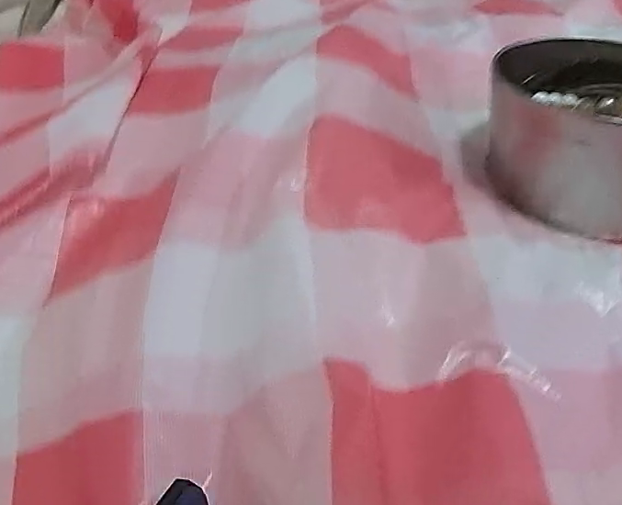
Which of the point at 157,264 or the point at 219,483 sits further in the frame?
the point at 157,264

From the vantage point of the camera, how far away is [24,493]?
0.463 feet

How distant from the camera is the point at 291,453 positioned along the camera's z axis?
0.415 ft

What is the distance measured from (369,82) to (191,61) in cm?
12.6

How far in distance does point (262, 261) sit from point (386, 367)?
0.166 feet

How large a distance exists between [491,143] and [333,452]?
0.145 meters

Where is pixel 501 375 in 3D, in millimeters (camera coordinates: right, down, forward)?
(50, 32, 141)

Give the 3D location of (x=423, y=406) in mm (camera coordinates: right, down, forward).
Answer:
(28, 38, 136)

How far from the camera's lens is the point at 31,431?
155 millimetres

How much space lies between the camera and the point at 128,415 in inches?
5.84

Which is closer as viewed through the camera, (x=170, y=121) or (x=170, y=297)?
(x=170, y=297)

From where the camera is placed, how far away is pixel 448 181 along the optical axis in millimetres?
209

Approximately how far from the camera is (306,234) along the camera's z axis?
0.174 meters

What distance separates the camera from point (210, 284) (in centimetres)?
17.2

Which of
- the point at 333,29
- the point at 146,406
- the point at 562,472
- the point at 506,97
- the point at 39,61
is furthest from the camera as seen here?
the point at 39,61

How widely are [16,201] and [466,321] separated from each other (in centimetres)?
18.7

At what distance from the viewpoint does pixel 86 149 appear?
0.753 feet

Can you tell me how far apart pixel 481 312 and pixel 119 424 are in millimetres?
108

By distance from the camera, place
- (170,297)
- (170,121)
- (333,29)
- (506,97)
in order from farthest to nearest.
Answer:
(333,29) → (170,121) → (506,97) → (170,297)

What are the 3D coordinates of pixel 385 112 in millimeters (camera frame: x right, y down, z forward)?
(29, -58, 229)

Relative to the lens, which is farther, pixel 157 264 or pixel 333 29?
pixel 333 29

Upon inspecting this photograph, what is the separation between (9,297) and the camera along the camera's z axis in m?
0.194

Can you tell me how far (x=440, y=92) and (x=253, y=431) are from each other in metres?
0.204
